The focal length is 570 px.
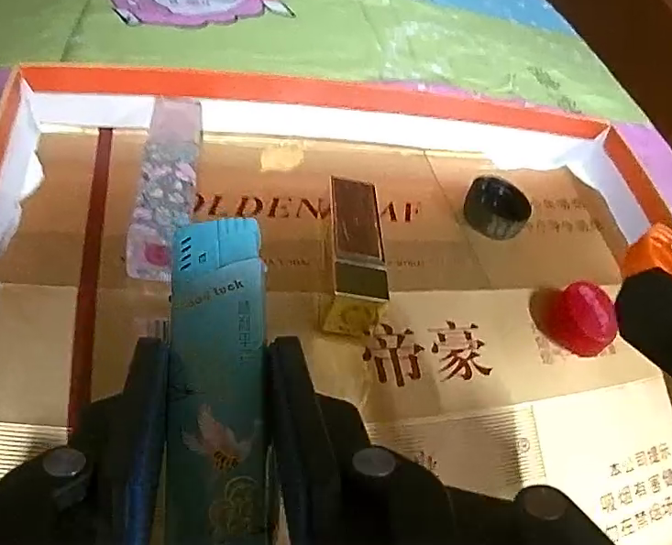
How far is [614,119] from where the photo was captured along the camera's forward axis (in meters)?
0.38

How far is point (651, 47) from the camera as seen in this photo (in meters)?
0.67

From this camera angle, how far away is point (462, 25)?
39.1cm

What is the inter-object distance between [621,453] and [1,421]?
0.21 metres

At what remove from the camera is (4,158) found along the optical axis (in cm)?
17.2

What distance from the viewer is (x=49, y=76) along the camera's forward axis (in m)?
0.19

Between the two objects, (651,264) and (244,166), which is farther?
(244,166)

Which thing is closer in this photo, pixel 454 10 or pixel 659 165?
pixel 659 165

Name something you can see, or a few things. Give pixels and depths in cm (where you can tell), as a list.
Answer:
- black cap (496,205): 23.9 cm
- teal lighter (219,376): 11.7 cm
- gold lipstick case (357,252): 18.4 cm
- red cap (578,318): 20.8 cm
- clear glittery tube (169,178)
- shallow orange-rimmed box (302,89): 22.8 cm

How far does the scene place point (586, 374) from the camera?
209mm

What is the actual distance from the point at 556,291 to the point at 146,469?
0.19 m

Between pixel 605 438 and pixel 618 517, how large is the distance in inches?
1.25

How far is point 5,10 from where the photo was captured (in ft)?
0.85

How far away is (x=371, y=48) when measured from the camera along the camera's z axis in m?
0.33

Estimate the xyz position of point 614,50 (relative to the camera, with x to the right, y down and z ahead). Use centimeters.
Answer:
(44.3, -31.5, 74.0)

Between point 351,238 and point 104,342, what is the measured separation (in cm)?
8.6

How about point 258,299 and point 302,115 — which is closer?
point 258,299

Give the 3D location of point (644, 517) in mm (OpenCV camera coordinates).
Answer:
(124, 96, 181)
